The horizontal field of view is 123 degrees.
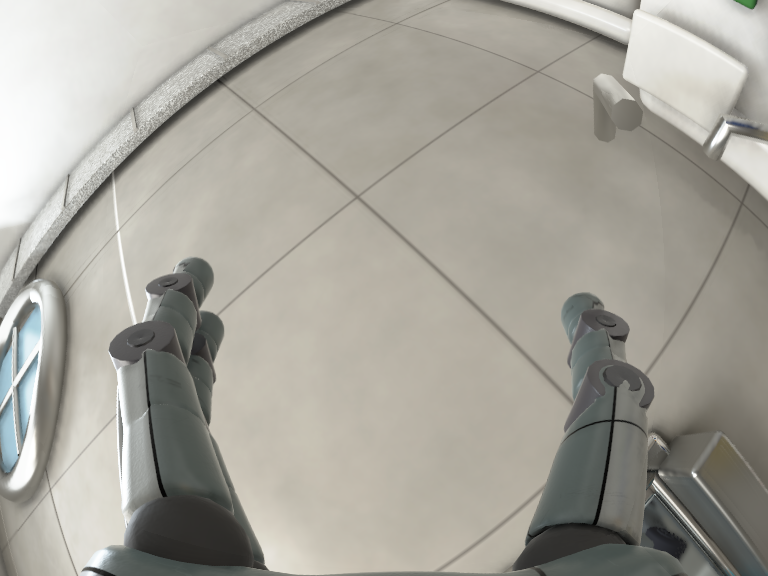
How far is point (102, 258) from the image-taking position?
600mm

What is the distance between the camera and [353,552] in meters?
0.28

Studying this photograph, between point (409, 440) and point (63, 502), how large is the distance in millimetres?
657

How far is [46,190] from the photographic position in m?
0.75

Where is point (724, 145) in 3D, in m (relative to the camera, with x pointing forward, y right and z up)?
(0.211, 0.326, 0.136)

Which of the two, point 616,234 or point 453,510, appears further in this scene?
point 616,234

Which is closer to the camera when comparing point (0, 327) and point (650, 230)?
point (650, 230)

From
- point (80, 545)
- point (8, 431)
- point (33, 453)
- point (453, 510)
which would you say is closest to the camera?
point (453, 510)

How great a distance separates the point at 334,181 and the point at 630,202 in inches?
15.85

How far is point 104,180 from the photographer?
0.77 metres

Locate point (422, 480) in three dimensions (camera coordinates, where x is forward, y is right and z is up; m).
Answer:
(0.303, 0.036, -0.182)

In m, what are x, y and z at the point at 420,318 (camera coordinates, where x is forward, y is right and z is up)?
(0.374, 0.038, -0.032)

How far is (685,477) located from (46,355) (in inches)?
37.59

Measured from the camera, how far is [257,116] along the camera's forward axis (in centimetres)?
64.0

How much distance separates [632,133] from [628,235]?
195mm

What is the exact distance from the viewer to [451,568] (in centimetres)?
25.7

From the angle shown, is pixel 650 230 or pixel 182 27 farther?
pixel 182 27

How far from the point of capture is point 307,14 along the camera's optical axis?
772 millimetres

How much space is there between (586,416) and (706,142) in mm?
366

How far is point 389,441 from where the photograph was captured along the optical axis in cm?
32.7

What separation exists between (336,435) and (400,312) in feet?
0.48

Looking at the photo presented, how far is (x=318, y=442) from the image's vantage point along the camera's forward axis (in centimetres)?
34.2

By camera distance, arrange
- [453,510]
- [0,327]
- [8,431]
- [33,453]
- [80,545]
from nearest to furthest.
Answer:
1. [453,510]
2. [80,545]
3. [33,453]
4. [8,431]
5. [0,327]
